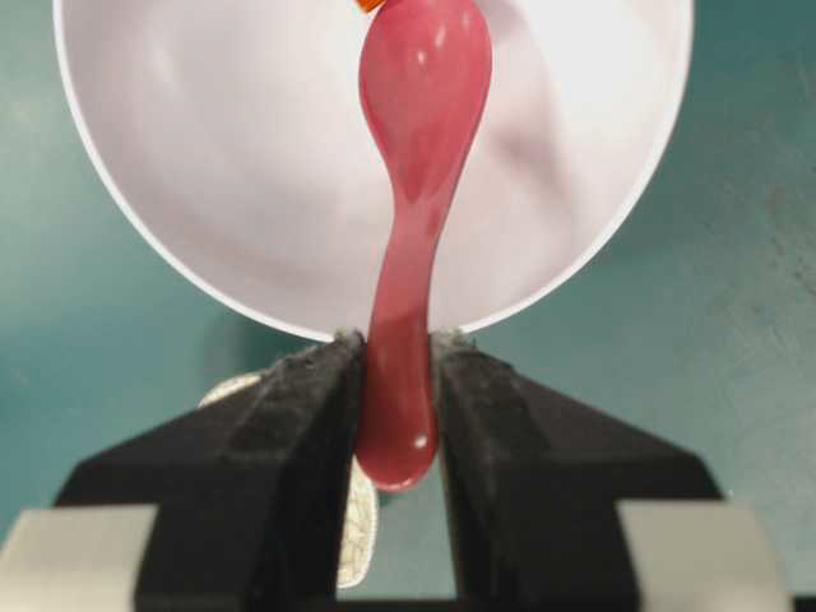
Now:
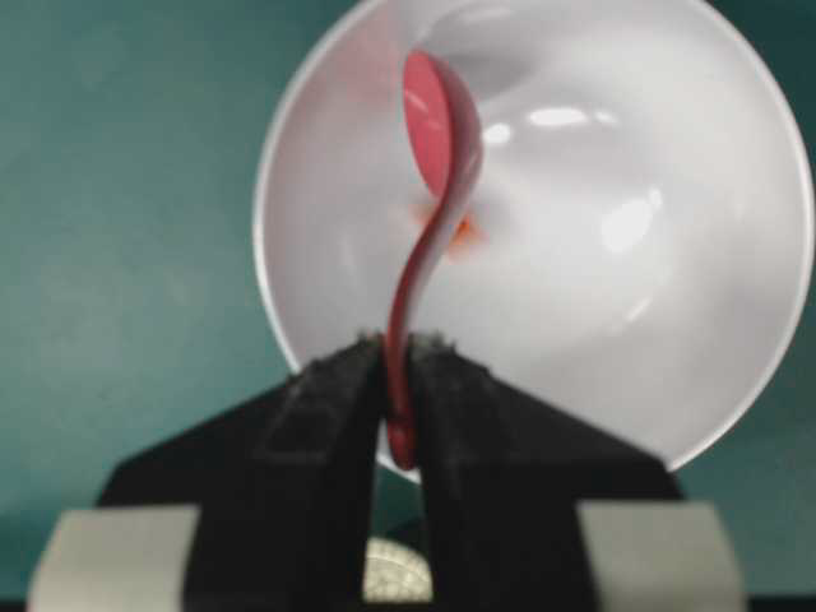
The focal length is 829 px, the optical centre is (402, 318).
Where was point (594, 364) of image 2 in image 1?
[478, 198]
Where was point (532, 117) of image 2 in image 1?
out of view
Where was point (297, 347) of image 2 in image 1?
[143, 199]
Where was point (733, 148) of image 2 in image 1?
out of view
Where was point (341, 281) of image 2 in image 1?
[192, 121]
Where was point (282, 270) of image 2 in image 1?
[117, 112]
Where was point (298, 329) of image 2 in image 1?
[144, 179]
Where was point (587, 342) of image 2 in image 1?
[470, 175]
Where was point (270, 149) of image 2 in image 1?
out of view
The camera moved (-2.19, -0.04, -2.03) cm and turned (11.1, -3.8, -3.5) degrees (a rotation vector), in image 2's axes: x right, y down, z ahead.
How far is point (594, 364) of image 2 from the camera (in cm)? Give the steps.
Match in image 1: (478, 198)
Lens distortion: small
Without the rotation = (478, 198) rotated by (-11.1, 3.8, 3.5) degrees = (535, 366)
Parallax in x = 535 − 594 = -59 px
Pixels from centre = 535 − 402 = 133 px
Depth = (focal length × move right − pixels from centre × move ahead) / parallax = (829 × (-2.19) − 133 × (-2.03)) / (-59) = (-1815.51 − (-269.99)) / (-59) = -1545.52 / (-59) = 26.2 cm
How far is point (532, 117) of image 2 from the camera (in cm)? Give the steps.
Match in image 1: out of view, so can't triangulate
Depth by eye ≈ 26.3 cm
